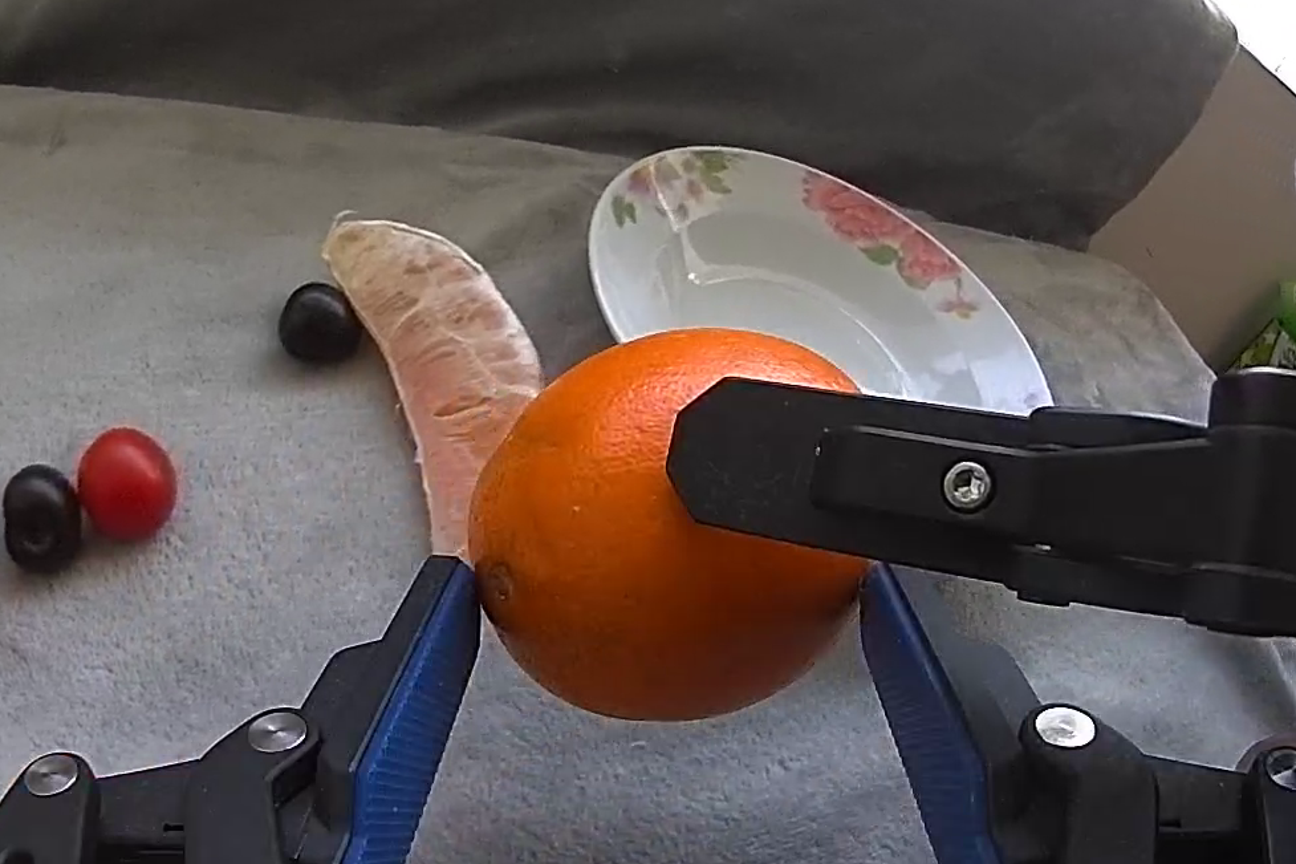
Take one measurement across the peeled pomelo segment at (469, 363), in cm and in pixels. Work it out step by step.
Real span ≈ 3.8 cm
Edge pixels: (397, 390), (531, 340)
Span in pixels = √((531 - 397)² + (390 - 340)²) = 143 px
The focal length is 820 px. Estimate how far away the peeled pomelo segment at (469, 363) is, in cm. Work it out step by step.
Distance from the camera = focal length · real span / span in pixels = 820 · 3.8 / 143 = 21.8 cm
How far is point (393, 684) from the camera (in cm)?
8.4
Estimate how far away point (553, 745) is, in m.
0.164
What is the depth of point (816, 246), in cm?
32.4
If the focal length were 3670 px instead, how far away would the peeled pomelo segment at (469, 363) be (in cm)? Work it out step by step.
Distance from the camera = focal length · real span / span in pixels = 3670 · 3.8 / 143 = 97.5 cm
